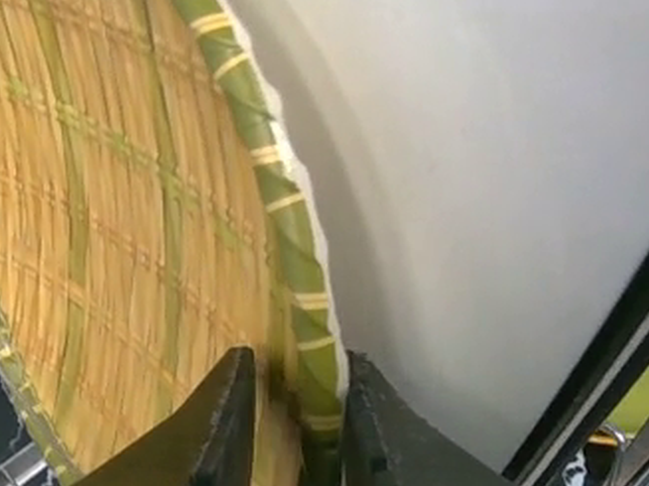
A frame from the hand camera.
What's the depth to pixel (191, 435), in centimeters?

9.7

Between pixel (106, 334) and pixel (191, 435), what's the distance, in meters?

0.126

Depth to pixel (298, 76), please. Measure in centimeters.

12.9

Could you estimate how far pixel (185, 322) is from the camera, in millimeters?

180

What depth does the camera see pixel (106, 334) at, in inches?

8.5

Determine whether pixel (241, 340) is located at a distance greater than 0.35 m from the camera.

nope

